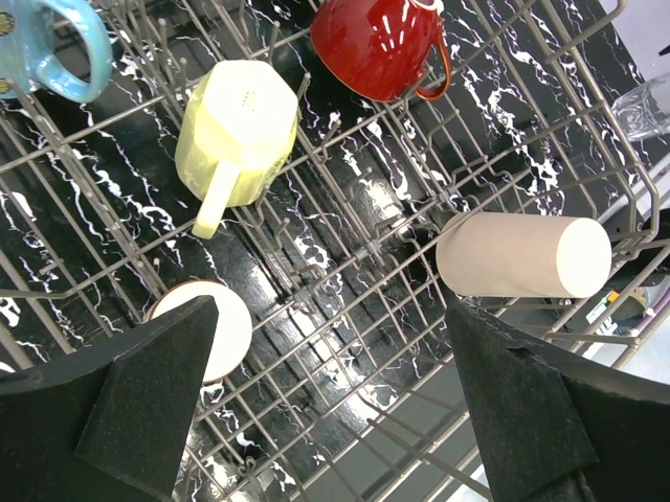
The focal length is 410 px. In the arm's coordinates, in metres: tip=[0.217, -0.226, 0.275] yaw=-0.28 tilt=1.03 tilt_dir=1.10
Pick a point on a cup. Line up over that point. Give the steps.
Cup: at (373, 44)
Spot straight below the gripper: (253, 307)
Offset right in the image ≈ 0.080 m
Offset up in the image ≈ 0.222 m
Image right, in the arm's axes = (cos(yaw), sin(yaw)) = (cos(-0.28), sin(-0.28)) = (0.961, -0.276)
Image up, in the arm's axes = (-sin(yaw), cos(yaw)) = (0.276, 0.961)
Move = offset right × image right + offset up × image up = 0.080 × (0.961, -0.276) + 0.222 × (0.276, 0.961) = (0.138, 0.191) m
Target = tip + move = (0.217, -0.226) + (0.138, 0.191) = (0.355, -0.035) m
Distance to move = √(0.138² + 0.191²) = 0.236 m
Lined up to begin with (within 0.02 m)? 0.236 ≥ 0.02, so no
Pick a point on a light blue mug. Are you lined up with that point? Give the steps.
Light blue mug: at (28, 62)
Spot straight below the gripper: (253, 307)
Offset right in the image ≈ -0.167 m
Offset up in the image ≈ 0.162 m
Image right, in the arm's axes = (cos(yaw), sin(yaw)) = (cos(-0.28), sin(-0.28)) = (0.961, -0.276)
Image up, in the arm's axes = (-sin(yaw), cos(yaw)) = (0.276, 0.961)
Move = offset right × image right + offset up × image up = -0.167 × (0.961, -0.276) + 0.162 × (0.276, 0.961) = (-0.116, 0.202) m
Target = tip + move = (0.217, -0.226) + (-0.116, 0.202) = (0.101, -0.024) m
Distance to move = √((-0.116)² + 0.202²) = 0.233 m
Lined up (within 0.02 m)? 0.233 ≥ 0.02, so no
